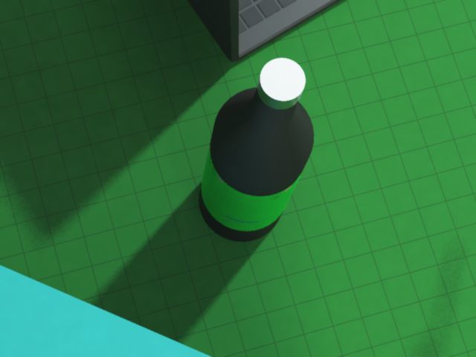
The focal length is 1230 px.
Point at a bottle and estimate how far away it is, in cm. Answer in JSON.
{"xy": [256, 155], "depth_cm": 88.6}
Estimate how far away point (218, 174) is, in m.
0.945
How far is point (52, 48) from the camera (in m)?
1.122
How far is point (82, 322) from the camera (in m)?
0.728
